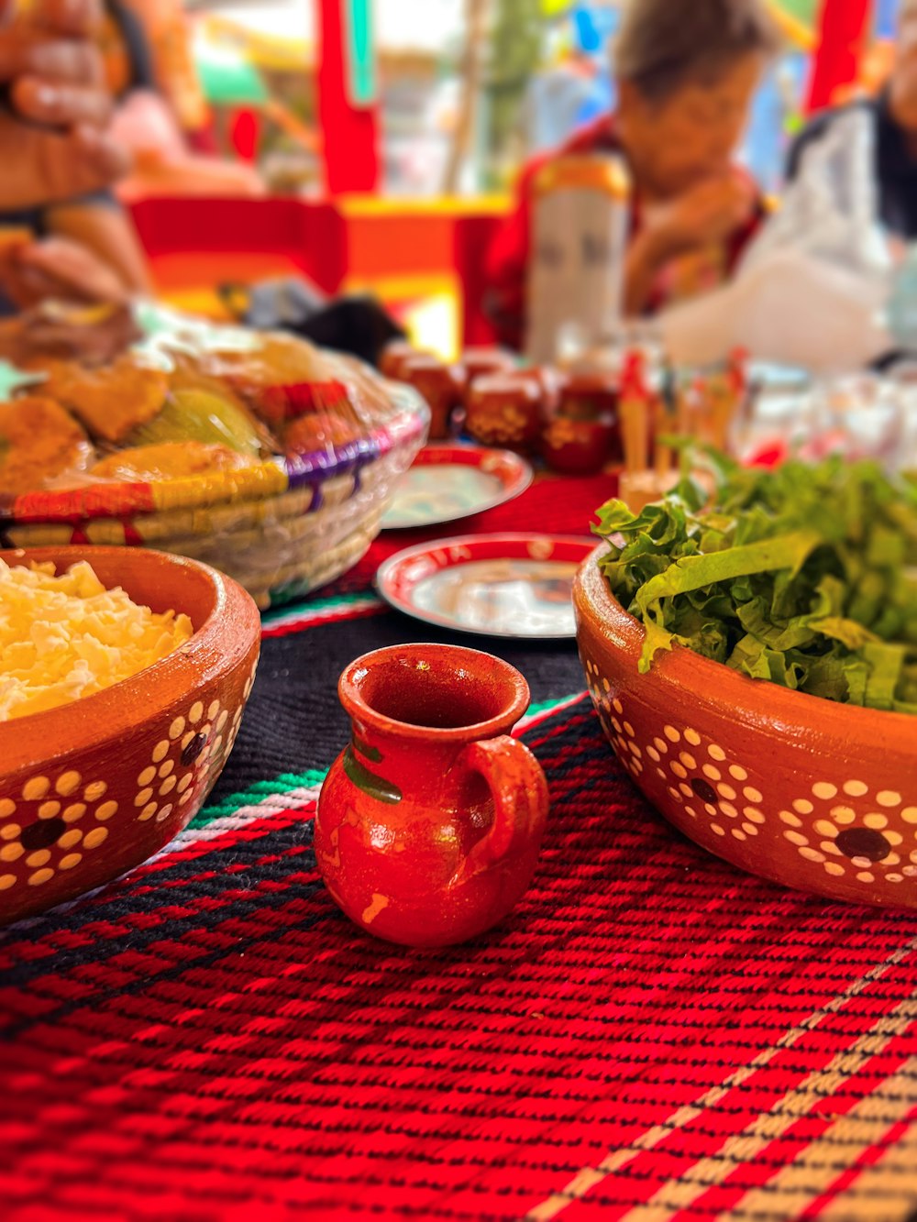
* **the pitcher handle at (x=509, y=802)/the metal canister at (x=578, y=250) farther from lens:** metal canister
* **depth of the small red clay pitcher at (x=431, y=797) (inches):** 13.6
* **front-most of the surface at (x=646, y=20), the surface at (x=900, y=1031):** surface at (x=900, y=1031)
